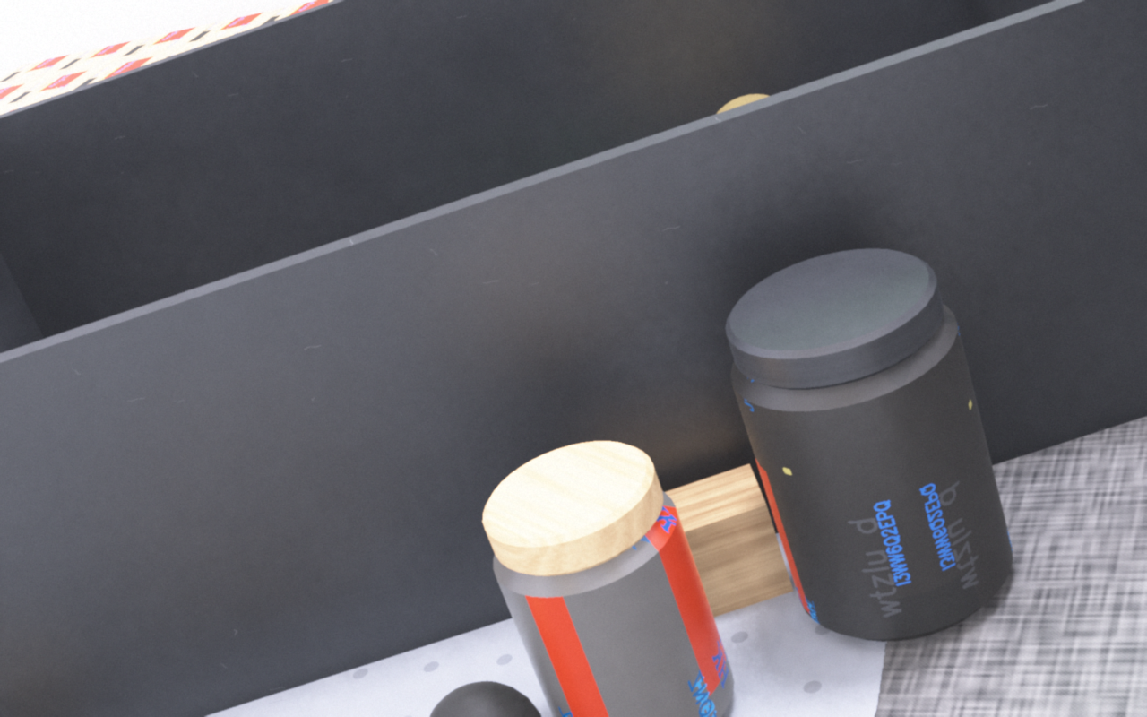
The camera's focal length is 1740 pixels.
### Depth to the jar at (870,444), please. Use mm.
561 mm

### Checking: how far is the spot at (485,174) from the jar at (870,444) (mm)?
504 mm

### Guess how far the spot at (685,446) is from the lens. Use mm.
666 mm

### Find the depth of the spot at (668,491). Use mm.
662 mm

### At what distance from the camera does the spot at (485,174) appear (mm)?
1023 mm

### Compute the depth of the spot at (717,582) in camera coordinates. Use mm.
644 mm

### Estimate how far the spot at (644,121) lies from the spot at (702,262) in the physical scene. Use mm.
398 mm

